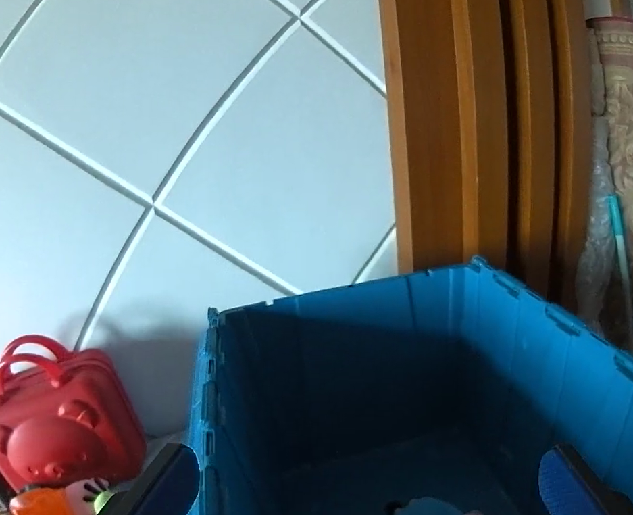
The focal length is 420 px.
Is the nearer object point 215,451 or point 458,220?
point 215,451

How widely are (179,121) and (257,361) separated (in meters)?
0.42

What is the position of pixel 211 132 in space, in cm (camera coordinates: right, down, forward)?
(-18.3, -22.0, 68.8)

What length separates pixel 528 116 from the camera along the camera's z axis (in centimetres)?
71.6

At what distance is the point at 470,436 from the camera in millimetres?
610

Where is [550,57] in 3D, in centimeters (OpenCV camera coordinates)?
(45.8, -43.8, 69.6)

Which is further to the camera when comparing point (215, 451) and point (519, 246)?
point (519, 246)

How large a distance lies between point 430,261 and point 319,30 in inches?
19.27

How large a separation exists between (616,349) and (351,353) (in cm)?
37.0

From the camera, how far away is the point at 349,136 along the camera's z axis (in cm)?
77.2

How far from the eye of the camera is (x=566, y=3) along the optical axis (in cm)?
67.2

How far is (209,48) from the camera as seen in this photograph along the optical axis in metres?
0.65

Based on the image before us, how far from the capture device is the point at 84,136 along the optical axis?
2.006 ft

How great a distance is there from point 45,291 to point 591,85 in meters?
1.25

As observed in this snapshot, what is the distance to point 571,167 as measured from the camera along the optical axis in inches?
31.09

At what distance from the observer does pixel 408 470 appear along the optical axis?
584 mm

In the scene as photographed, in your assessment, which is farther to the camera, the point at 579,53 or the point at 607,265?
the point at 607,265
